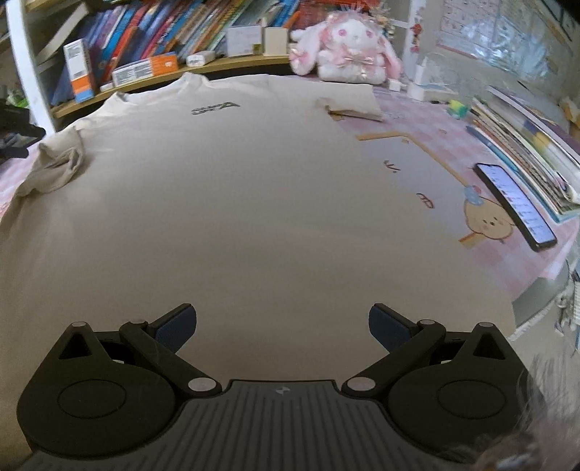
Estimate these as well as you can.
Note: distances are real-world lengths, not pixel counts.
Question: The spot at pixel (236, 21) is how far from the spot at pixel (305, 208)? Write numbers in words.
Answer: fifty-four centimetres

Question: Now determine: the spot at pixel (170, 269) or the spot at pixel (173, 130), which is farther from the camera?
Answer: the spot at pixel (173, 130)

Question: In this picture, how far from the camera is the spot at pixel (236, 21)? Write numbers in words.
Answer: forty-seven centimetres

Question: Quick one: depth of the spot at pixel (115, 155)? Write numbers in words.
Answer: thirty-one centimetres

